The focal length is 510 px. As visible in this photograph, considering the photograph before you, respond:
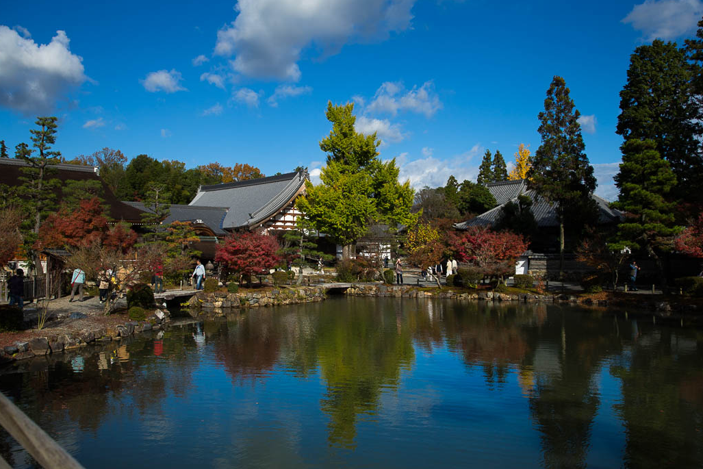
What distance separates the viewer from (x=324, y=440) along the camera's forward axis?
6.82 meters

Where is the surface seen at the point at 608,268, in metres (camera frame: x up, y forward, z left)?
(-1.43, 21.25, -10.78)

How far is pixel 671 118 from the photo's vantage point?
23.9m

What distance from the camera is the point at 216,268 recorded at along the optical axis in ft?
83.0

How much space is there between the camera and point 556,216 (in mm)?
29101

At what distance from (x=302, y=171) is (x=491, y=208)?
12957 mm

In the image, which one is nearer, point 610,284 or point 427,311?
point 427,311

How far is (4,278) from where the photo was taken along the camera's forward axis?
631 inches

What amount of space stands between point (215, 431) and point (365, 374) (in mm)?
3817

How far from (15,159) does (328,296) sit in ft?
53.1

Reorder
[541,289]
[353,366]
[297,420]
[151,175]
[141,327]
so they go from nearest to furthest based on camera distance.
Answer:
[297,420] → [353,366] → [141,327] → [541,289] → [151,175]

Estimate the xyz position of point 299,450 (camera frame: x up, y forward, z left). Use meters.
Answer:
(-2.75, 6.50, 0.66)

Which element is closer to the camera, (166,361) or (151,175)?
(166,361)

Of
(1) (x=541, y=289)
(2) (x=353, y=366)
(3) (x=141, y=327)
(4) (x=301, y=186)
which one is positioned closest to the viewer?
(2) (x=353, y=366)

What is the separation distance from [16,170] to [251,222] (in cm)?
1154

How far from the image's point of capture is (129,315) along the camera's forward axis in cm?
1470

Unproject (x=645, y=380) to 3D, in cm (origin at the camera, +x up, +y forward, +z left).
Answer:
(-280, 979, -567)

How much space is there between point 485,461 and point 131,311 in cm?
1167

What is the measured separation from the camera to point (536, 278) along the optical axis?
2597 centimetres

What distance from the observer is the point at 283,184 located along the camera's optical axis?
33.0m

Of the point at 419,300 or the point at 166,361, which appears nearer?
the point at 166,361

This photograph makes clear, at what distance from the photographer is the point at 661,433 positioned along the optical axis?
716cm

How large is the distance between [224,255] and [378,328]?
819 centimetres
